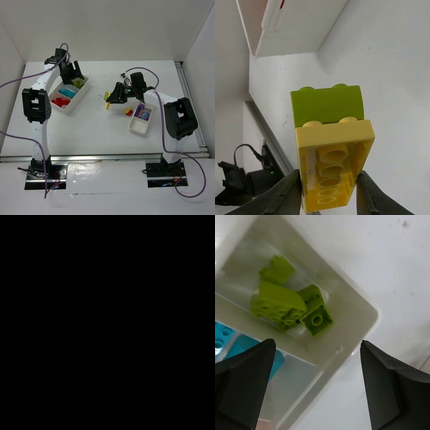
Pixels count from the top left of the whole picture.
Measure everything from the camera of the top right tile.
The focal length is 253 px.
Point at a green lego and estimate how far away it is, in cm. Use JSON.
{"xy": [326, 105], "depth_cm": 10.9}
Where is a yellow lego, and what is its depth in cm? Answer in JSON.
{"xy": [332, 159], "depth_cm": 10.9}
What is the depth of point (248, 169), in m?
0.837
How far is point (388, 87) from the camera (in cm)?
26.0
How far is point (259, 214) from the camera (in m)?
0.081
